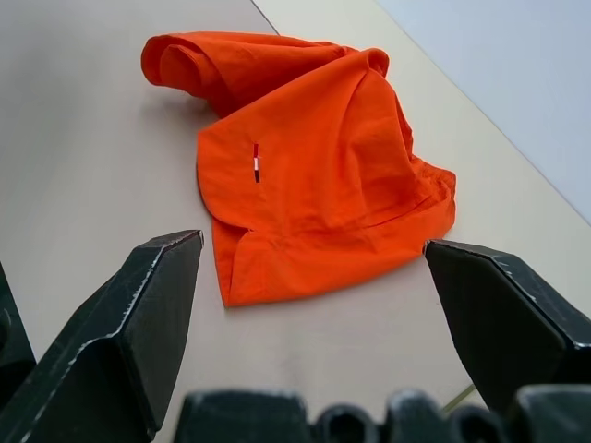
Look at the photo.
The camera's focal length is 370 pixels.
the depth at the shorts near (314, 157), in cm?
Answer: It's roughly 31 cm from the lens.
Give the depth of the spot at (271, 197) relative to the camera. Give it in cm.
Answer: It's about 28 cm away.
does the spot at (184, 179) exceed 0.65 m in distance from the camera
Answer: no
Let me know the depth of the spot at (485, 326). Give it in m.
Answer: Estimated at 0.07 m.
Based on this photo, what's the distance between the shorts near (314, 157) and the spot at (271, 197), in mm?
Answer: 55 mm or so.
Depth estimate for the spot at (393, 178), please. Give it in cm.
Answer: 31 cm from the camera.
